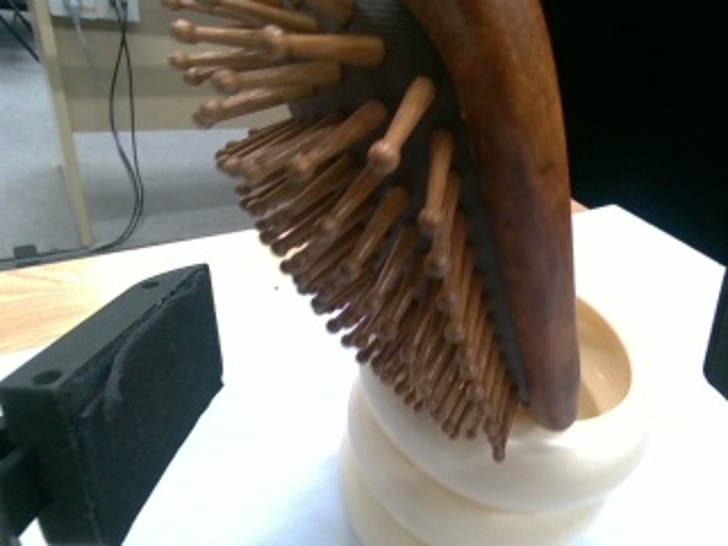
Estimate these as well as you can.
- Looking at this photo, what's the depth of the surface at (x=108, y=39)? Reply in plain English.
- Close to 1.194 meters.
- what is distance of the surface at (x=706, y=162) to the camera
Reply in plain English.
- That's 1.019 meters.
- Please verify whether the lens is less than 0.5 meters from the surface at (x=665, y=422). (yes/no)
- Yes
- Find the depth of the surface at (x=599, y=28). Reply in plain English.
- Maybe 1.154 meters.
- Could you check if the surface at (x=624, y=501) is closer to the camera than 0.1 meters? (yes/no)
- No
